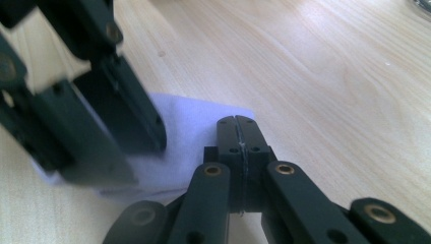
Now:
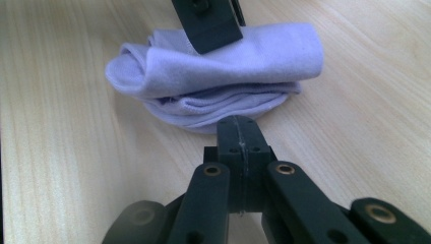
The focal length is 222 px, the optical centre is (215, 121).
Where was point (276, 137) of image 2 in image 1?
hidden
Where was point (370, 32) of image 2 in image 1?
[305, 58]
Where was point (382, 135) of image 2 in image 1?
[310, 166]
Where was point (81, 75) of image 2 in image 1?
hidden
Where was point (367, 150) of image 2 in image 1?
hidden
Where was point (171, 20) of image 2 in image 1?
hidden
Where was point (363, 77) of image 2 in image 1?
[296, 107]
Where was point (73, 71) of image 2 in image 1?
hidden
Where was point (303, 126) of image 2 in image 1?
hidden
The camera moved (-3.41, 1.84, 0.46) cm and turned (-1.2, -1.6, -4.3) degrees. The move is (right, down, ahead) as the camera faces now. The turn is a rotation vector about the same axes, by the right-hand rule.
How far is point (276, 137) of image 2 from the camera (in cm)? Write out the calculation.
Match in image 1: hidden, so can't triangulate
Estimated depth ≈ 11.6 cm
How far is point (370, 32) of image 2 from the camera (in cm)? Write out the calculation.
Match in image 1: (305, 58)
Lens distortion: small
Corrected for the turn = (305, 58) rotated by (1.2, 1.6, 4.3) degrees = (318, 59)
Parallax in x = 318 − 370 = -52 px
Pixels from centre = 318 − 215 = 103 px
Depth = (focal length × move right − pixels from centre × move ahead) / parallax = (222 × (-3.41) − 103 × 0.46) / (-52) = (-757.02 − 47.38) / (-52) = -804.4 / (-52) = 15.5 cm
